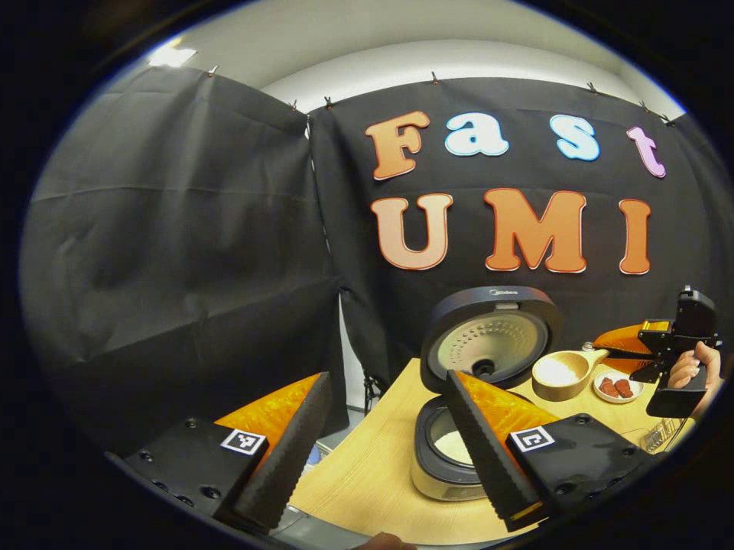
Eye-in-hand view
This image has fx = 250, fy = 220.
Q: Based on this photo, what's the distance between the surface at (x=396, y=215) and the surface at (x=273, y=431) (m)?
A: Looks like 1.000 m.
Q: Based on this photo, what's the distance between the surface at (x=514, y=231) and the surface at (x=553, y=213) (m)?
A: Looks like 0.166 m.
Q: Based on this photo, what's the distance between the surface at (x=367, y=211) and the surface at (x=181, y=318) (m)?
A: Looks like 0.902 m.
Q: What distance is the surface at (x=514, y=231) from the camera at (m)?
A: Somewhere near 0.721 m.
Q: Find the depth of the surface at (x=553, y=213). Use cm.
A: 62.2 cm, roughly.
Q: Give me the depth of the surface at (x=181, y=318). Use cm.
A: Approximately 46.7 cm.
